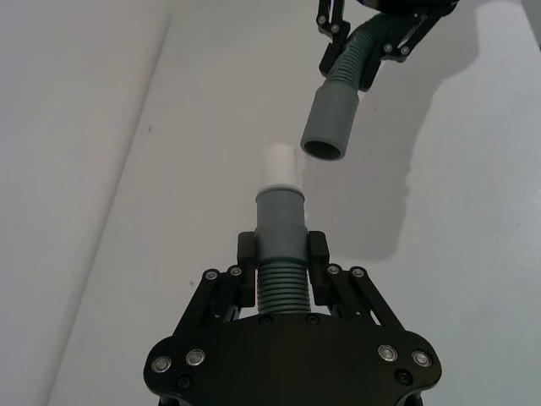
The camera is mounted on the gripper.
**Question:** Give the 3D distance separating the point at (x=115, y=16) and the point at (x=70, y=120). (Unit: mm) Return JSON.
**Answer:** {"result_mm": 245}

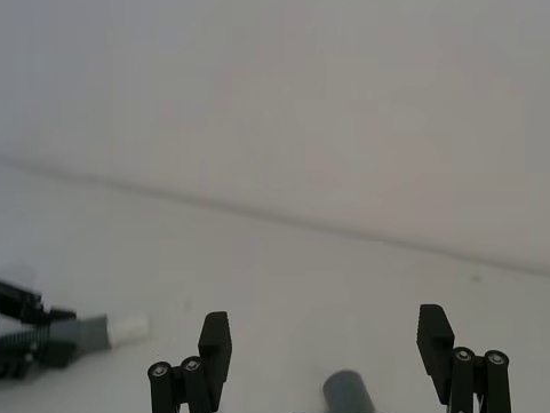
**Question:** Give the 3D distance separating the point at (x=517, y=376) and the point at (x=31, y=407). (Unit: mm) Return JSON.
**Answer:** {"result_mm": 328}

